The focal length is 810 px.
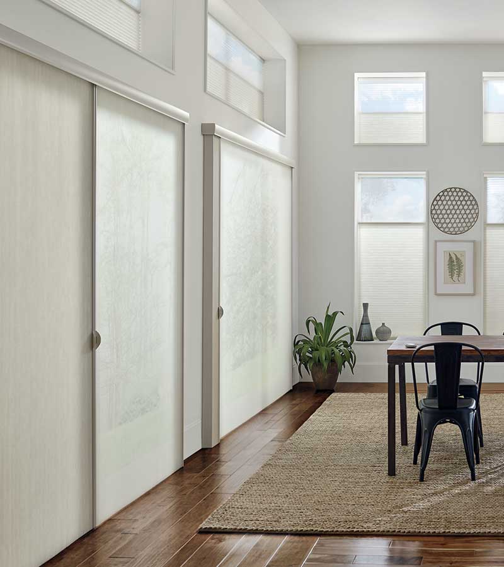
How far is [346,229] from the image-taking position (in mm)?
8898

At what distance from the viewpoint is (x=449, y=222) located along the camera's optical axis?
8.75 metres

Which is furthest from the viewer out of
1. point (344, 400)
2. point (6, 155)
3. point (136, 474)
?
point (344, 400)

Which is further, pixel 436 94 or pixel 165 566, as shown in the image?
pixel 436 94

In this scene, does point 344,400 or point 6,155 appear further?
point 344,400

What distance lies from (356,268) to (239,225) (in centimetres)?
286

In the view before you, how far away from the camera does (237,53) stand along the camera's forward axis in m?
7.09

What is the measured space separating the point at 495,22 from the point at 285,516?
5836 mm

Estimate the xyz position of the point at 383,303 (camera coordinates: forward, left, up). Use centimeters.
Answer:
(898, -145, -22)

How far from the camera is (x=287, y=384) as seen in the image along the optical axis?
8.30 meters

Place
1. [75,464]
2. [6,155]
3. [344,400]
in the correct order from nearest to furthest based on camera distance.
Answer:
[6,155] < [75,464] < [344,400]

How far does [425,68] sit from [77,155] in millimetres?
5958

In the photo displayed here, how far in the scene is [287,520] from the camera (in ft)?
13.1

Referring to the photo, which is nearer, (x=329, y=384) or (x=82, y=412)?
(x=82, y=412)

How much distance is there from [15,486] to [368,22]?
20.4 ft

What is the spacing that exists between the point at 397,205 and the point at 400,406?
12.6 ft

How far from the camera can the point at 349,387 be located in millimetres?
8602

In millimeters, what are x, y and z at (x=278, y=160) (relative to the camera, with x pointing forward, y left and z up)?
(7723, -254, 1163)

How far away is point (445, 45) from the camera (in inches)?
345

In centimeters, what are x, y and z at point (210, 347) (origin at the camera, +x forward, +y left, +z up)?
(567, 29, -45)

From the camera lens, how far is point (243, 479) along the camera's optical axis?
4832 millimetres

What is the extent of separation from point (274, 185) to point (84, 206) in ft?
13.1

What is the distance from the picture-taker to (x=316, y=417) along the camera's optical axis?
22.3 ft
